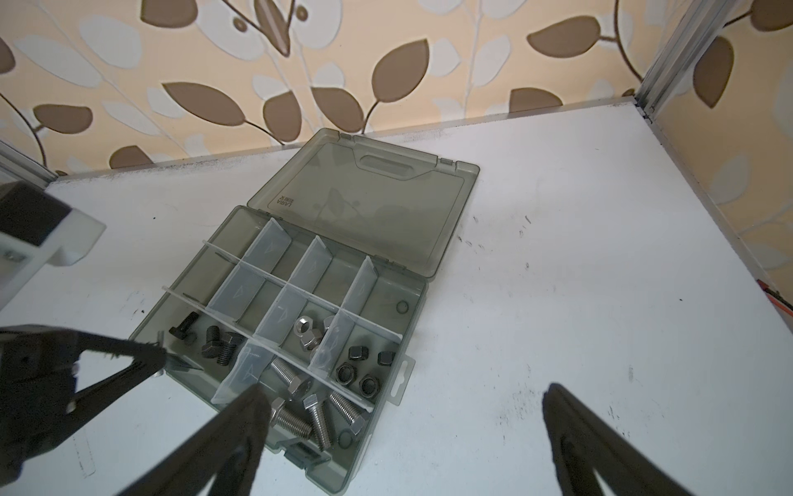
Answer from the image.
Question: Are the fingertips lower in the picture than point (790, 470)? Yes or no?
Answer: no

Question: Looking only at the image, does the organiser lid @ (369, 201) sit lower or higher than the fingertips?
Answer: higher

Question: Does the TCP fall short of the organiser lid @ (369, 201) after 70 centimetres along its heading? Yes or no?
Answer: no

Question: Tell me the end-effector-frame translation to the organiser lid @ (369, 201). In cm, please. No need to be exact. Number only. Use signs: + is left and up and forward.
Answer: 5, -5, 35

